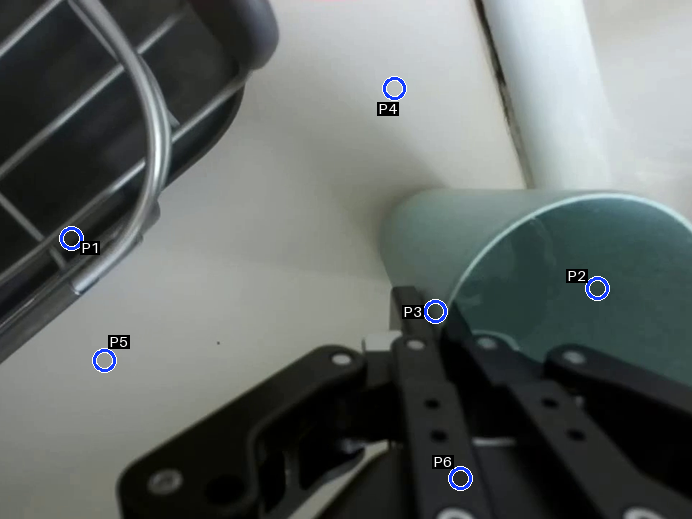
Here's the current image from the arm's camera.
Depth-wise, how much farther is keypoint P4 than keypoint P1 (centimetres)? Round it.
4

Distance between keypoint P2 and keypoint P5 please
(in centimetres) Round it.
24

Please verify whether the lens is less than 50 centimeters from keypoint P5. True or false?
true

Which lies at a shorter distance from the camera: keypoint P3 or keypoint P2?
keypoint P3

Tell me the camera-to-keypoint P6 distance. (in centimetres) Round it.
8

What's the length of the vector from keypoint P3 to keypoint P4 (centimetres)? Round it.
14

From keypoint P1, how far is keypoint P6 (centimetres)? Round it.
20

